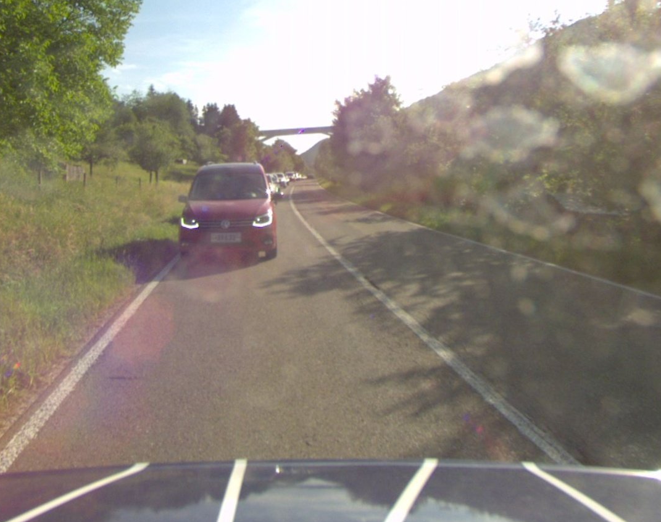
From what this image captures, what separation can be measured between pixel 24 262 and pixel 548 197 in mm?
12850

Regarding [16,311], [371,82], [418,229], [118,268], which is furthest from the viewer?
[371,82]

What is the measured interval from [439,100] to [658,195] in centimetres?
2496

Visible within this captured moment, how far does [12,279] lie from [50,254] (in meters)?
1.90

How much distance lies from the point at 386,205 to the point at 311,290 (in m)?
15.3

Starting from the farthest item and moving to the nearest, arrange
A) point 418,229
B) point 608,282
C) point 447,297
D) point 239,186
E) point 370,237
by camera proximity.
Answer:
point 418,229
point 370,237
point 239,186
point 608,282
point 447,297

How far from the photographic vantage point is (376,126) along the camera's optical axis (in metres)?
36.8

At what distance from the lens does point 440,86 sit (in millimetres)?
34931

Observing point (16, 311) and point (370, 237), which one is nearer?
point (16, 311)

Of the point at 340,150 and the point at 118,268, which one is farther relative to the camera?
the point at 340,150

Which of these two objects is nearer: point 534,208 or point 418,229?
point 418,229

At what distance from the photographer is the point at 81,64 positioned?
1369 cm

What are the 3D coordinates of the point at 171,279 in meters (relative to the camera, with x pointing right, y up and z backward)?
(-2.65, -0.30, -8.98)

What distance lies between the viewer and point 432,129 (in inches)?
1095

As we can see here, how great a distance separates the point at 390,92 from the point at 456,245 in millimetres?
34774

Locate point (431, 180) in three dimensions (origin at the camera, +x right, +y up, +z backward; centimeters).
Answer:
(381, 330, -2324)

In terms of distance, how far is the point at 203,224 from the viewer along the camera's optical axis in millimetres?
9378

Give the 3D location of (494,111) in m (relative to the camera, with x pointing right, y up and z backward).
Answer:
(4.27, 4.07, -15.68)

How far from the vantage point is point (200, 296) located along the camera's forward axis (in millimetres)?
7710

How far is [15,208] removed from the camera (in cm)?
1140

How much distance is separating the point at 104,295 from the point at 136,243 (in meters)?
5.71

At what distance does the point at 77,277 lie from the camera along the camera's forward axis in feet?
24.4

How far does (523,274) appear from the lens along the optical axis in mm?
9129
